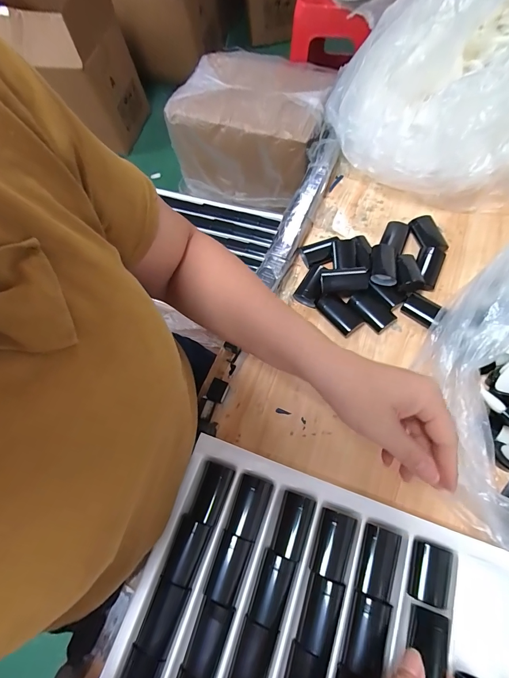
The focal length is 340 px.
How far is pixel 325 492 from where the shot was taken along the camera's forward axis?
345mm

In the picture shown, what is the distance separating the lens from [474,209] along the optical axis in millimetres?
496

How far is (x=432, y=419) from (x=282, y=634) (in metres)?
0.241

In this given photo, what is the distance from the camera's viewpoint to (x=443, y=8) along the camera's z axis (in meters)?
0.484

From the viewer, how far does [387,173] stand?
0.480 meters

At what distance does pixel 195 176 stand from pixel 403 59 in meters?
1.009

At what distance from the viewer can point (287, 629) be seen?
307 millimetres

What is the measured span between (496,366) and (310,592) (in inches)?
12.30

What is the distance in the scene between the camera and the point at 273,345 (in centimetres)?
30.1

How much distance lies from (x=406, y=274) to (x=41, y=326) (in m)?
0.434

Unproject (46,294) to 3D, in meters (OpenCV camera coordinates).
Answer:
(-0.105, -0.022, 0.169)

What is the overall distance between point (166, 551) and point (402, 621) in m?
0.229

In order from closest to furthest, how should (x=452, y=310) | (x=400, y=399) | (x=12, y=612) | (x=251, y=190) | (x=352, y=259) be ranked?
(x=12, y=612) < (x=400, y=399) < (x=452, y=310) < (x=352, y=259) < (x=251, y=190)

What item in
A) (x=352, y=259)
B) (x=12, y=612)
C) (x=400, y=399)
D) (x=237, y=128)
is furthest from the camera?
(x=237, y=128)

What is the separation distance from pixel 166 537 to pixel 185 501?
0.037 meters

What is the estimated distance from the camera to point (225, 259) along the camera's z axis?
34.8 cm

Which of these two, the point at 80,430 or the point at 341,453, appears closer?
the point at 80,430

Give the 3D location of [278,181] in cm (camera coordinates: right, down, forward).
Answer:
(8.5, -56.5, 119.9)

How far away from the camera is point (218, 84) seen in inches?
47.38

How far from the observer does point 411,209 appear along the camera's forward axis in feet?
1.661

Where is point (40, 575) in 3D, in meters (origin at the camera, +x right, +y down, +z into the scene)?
(-0.107, 0.118, 0.167)

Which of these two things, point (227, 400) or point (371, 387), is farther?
point (227, 400)
